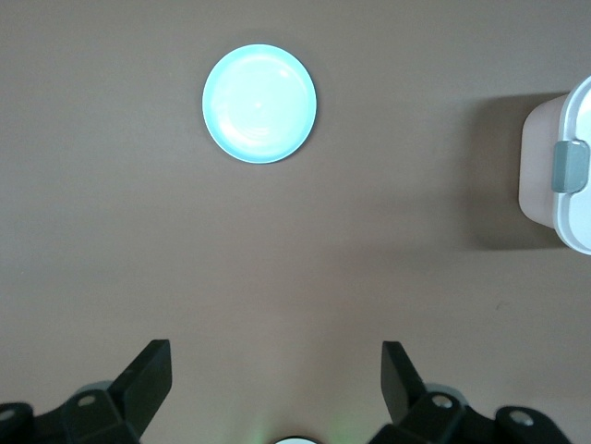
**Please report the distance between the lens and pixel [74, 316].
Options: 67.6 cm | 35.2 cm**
67.6 cm

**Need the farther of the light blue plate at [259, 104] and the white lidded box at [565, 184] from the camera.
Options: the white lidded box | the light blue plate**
the light blue plate

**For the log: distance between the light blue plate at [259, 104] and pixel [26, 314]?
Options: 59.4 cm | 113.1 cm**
59.4 cm

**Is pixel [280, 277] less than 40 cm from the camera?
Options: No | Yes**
No

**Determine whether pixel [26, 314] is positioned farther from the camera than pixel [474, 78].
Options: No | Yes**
Yes

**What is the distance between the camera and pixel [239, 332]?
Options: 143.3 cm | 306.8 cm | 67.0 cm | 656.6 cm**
67.0 cm

